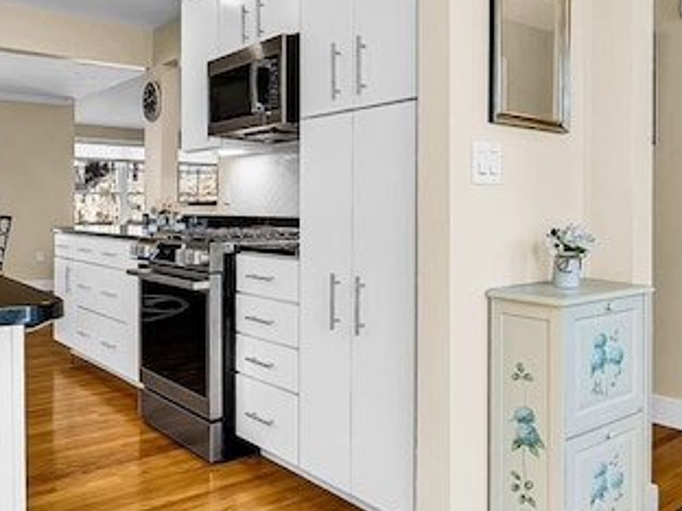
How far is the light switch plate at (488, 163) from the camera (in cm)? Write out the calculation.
Endpoints: (487, 141), (487, 184)
Real size ~ 12.3 cm
Size in the image = 184 - 141 = 43 px
Focal length ~ 700 px
Distance from the camera = focal length * real size / size in the image = 700 * 12.3 / 43 = 200.2 cm
